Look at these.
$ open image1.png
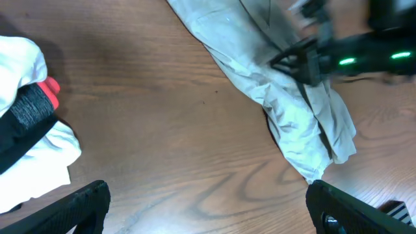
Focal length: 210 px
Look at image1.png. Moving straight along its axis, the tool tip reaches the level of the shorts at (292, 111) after 13.5 inches.
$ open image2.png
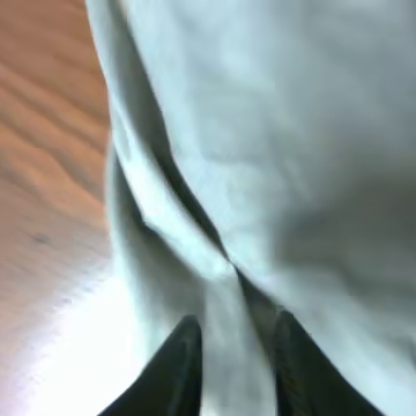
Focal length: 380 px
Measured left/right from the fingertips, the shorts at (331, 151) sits 1.6 inches to the right.
